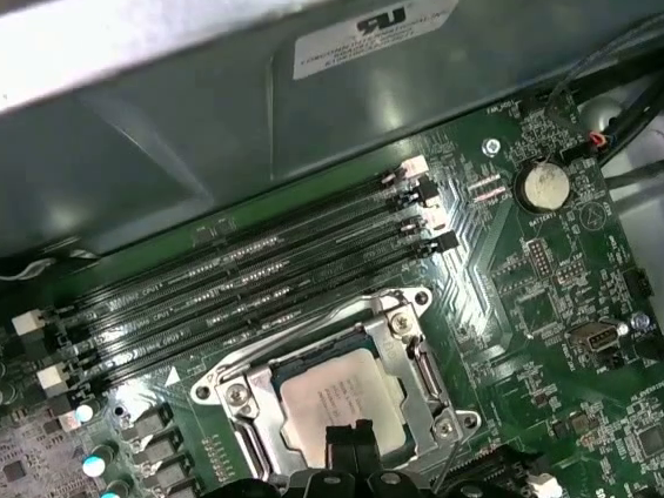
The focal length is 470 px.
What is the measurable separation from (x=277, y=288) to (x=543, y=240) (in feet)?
0.37

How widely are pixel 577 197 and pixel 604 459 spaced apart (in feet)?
0.38

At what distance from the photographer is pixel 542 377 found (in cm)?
19.7

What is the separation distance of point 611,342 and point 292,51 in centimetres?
17.8

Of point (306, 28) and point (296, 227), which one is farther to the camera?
point (296, 227)

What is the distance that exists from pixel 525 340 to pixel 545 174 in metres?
0.07

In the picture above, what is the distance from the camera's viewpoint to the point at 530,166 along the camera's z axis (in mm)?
194

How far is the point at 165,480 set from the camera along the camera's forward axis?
170 millimetres

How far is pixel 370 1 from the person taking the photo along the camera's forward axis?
2.63 inches

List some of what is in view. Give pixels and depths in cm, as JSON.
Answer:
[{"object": "cpu cover", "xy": [411, 349], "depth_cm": 18.4}]

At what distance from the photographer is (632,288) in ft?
0.66

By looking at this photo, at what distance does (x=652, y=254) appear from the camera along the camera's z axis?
222 millimetres

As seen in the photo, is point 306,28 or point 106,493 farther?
point 106,493

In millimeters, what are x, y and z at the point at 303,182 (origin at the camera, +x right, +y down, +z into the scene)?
(-11, -26, 184)

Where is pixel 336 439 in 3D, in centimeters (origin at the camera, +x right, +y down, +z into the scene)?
(0.1, 5.9, 14.2)

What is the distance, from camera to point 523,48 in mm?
134

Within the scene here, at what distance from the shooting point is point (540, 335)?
19.8 centimetres

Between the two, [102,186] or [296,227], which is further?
[296,227]
